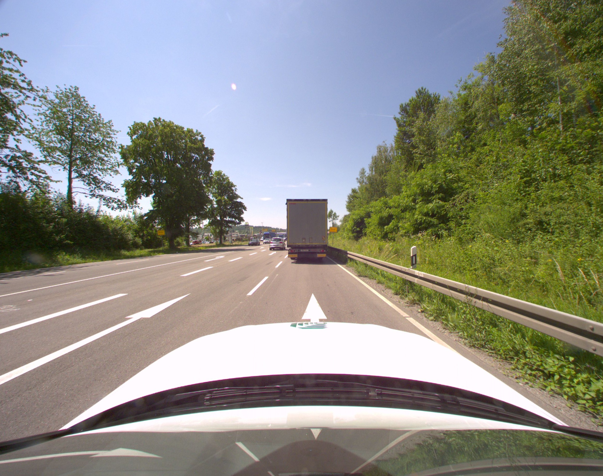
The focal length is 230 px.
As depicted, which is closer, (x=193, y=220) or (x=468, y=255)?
(x=468, y=255)

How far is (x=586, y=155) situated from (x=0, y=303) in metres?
18.4

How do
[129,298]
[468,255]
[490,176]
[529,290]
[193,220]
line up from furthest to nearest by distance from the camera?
1. [193,220]
2. [490,176]
3. [468,255]
4. [129,298]
5. [529,290]

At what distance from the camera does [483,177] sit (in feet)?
40.5

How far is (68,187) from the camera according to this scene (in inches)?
899

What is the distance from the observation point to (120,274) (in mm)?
9876

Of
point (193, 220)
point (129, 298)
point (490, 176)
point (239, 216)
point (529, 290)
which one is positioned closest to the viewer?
point (529, 290)

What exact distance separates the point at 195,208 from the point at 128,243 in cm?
896

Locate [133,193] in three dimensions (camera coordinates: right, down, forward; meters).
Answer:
(-21.17, -5.19, 27.68)

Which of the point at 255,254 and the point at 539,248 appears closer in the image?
the point at 539,248

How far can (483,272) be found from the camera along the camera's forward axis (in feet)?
22.4

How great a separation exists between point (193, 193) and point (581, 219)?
32.8 m

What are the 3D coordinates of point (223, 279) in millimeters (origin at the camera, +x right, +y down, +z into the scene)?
(-3139, 1620, 8659)

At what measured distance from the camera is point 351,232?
95.1 ft

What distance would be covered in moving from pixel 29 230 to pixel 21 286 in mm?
15036

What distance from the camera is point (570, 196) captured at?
711cm

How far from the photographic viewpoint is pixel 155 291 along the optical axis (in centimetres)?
682

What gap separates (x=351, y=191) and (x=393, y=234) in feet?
134

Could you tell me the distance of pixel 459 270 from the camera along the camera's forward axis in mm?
8004

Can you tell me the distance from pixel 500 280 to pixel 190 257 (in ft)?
65.1

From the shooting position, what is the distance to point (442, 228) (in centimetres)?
1249

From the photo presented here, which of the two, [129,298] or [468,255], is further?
[468,255]

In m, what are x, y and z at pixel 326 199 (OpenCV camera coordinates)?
(1.30, -2.29, 13.93)
